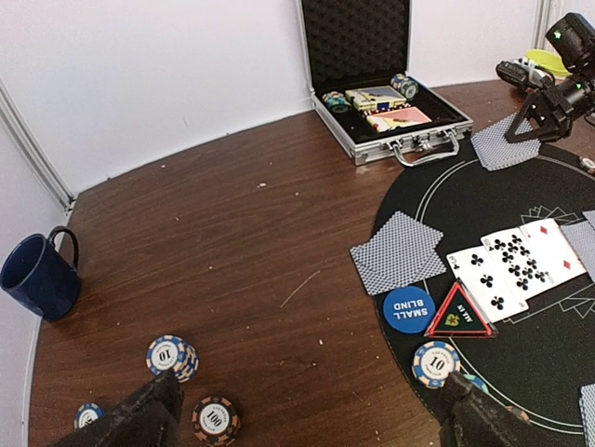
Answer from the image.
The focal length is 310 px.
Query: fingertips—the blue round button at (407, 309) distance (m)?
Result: 0.199 m from the fingertips.
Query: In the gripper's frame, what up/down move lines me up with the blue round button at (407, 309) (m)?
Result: It's 0.088 m down.
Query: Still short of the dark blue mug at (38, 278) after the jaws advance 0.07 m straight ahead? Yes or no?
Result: yes
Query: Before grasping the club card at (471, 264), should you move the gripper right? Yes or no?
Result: yes
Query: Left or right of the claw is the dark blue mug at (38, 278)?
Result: The answer is left.
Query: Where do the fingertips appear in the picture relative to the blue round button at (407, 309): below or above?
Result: In the picture, the fingertips are below the blue round button at (407, 309).
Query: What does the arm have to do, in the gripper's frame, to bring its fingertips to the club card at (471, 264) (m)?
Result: The hand-frame displacement from the fingertips to the club card at (471, 264) is 0.167 m right, 0.063 m down and 0.190 m forward.
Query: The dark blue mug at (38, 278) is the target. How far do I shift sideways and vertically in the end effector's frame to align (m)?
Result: Move the gripper 0.314 m left and 0.073 m down.
